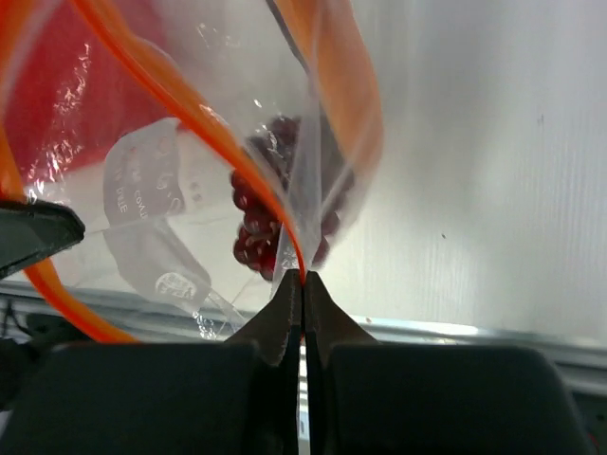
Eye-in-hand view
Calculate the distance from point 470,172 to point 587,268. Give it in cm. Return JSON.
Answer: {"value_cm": 12.5}
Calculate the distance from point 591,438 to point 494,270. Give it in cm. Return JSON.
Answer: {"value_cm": 17.0}
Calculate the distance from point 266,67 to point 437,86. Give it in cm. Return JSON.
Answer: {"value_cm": 16.2}
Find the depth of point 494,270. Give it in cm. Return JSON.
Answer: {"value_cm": 33.4}
